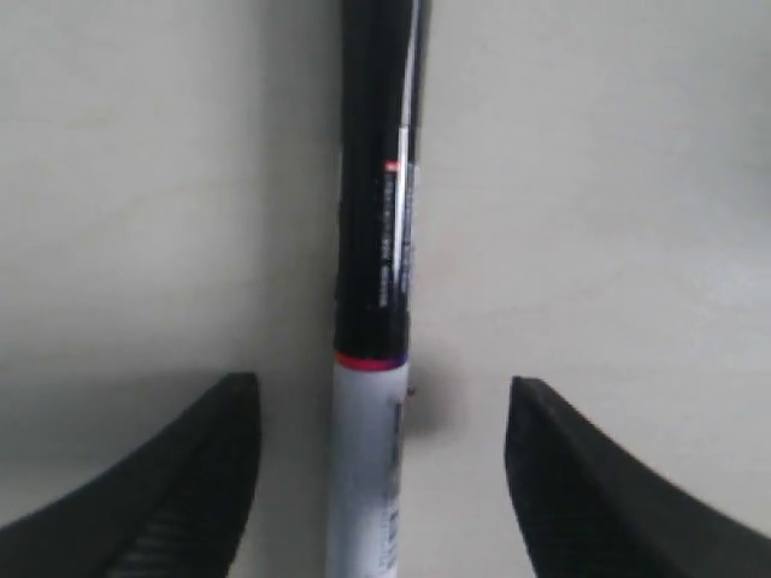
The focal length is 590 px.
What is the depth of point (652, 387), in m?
0.137
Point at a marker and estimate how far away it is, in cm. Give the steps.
Location: (375, 278)
Edges: (337, 287), (410, 289)
Apparent size = √((410 - 337)² + (289 - 287)²) = 73 px
Physical size ≈ 1.4 cm
Depth = focal length × physical size / apparent size = 590 × 1.4 / 73 = 11.3 cm
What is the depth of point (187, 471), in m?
0.081
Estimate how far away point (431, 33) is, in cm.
11.0
